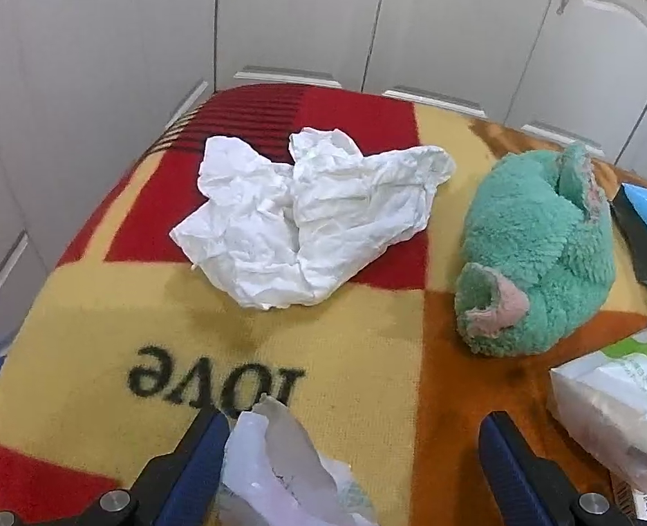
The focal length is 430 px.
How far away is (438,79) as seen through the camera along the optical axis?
45.79 inches

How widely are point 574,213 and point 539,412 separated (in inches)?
2.73

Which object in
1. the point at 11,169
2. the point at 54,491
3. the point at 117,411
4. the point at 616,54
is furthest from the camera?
the point at 616,54

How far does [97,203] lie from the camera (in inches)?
26.69

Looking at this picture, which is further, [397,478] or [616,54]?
[616,54]

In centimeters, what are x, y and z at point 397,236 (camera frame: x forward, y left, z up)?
(16.1, -2.8, 1.0)

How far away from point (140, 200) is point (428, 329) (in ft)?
0.435

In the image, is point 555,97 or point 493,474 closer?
point 493,474

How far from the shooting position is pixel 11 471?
90mm

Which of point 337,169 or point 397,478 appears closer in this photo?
point 397,478

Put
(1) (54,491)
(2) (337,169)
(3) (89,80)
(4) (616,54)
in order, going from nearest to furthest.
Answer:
(1) (54,491) < (2) (337,169) < (3) (89,80) < (4) (616,54)

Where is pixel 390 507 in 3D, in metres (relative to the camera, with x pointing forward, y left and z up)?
(0.102, -0.018, -0.067)

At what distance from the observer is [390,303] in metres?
0.152

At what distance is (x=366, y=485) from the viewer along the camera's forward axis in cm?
10.6

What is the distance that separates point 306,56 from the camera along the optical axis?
1159 millimetres

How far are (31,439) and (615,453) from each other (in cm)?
17.3

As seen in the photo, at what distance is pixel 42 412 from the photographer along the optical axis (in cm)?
10.7

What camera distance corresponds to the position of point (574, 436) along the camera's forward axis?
0.106 metres

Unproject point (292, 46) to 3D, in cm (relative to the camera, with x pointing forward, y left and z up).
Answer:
(113.8, 9.8, 63.8)

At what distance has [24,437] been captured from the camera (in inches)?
3.92

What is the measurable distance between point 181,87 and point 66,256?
0.965 m

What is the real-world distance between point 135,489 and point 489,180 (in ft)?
0.528

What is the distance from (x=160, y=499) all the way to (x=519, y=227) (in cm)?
12.8
